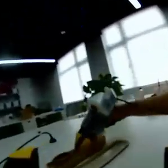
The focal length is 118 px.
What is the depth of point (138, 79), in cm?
248.9
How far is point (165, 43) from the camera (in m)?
1.963
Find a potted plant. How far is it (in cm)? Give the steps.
Pixel: (102, 83)
Opposite edges: (87, 84), (123, 84)
Size in the image = 123 - 87 = 36 px
Actual size: about 33.0 cm
Distance = focal length * actual size / size in the image = 118 * 33.0 / 36 = 108.2 cm
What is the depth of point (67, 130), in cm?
72.0
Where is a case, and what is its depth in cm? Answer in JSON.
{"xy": [98, 160], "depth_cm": 29.1}
